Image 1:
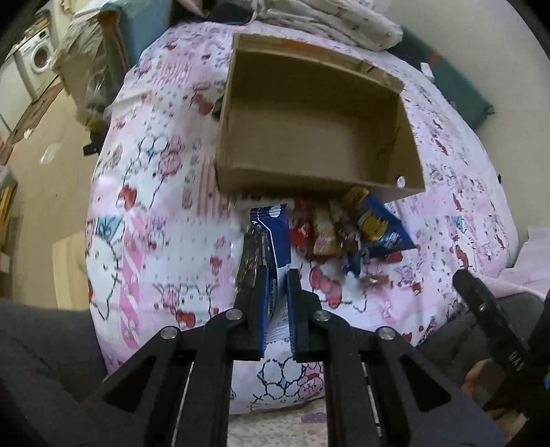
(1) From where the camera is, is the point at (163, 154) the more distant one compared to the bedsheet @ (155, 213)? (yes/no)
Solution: Yes.
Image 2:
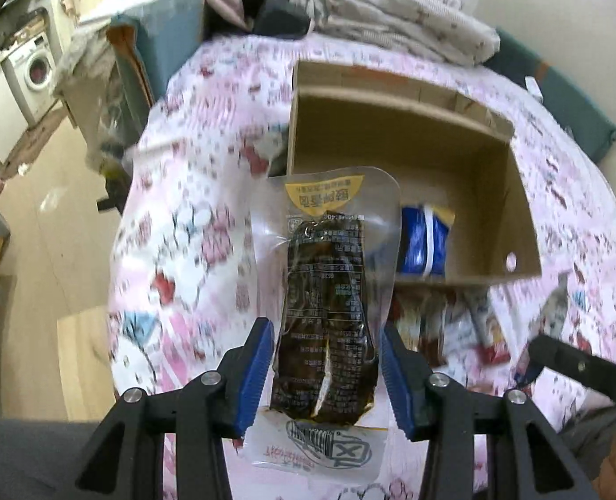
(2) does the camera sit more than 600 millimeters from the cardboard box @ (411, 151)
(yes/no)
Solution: No.
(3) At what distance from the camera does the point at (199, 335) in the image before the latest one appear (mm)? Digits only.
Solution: 69
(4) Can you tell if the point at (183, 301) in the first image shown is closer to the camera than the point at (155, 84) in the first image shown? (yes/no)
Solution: Yes.
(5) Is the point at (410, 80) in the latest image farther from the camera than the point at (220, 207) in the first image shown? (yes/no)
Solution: Yes.
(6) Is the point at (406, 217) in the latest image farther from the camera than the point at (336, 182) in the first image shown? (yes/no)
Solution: Yes.
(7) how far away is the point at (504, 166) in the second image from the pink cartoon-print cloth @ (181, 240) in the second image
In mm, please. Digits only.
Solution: 420
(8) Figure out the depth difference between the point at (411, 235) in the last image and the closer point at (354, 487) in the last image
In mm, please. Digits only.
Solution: 108
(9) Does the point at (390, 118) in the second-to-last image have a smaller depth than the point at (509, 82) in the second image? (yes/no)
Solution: Yes.
